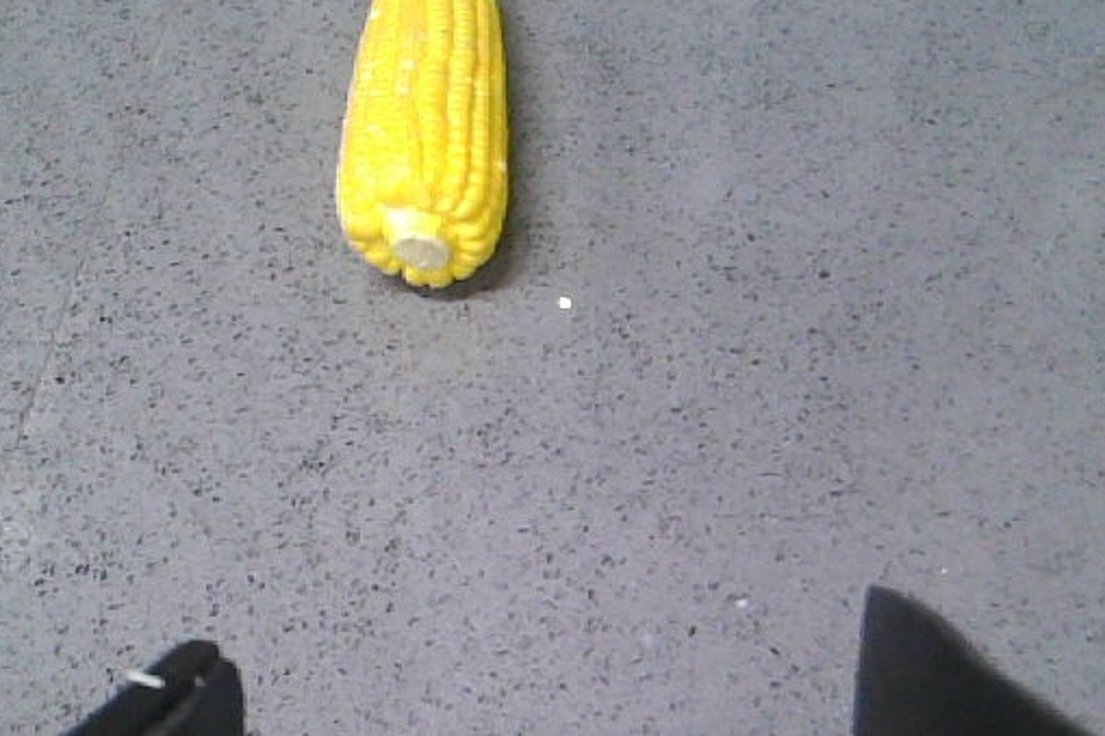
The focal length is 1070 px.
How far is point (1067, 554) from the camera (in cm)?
27.9
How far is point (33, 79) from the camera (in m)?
0.399
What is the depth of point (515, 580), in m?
0.277
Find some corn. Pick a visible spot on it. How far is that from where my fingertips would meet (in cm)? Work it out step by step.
Where the fingertips would meet: at (563, 711), depth ≈ 11.7 cm
Corn: at (424, 144), depth ≈ 31.0 cm
Forward = object depth − fingertip depth = 31.0 − 11.7 = 19.3 cm
Right of the fingertips ≈ -3.5 cm
Down from the fingertips ≈ -11.1 cm
Total distance = √(forward² + right² + down²) = √(19.3² + (-3.5)² + (-11.1)²) = 22.5 cm
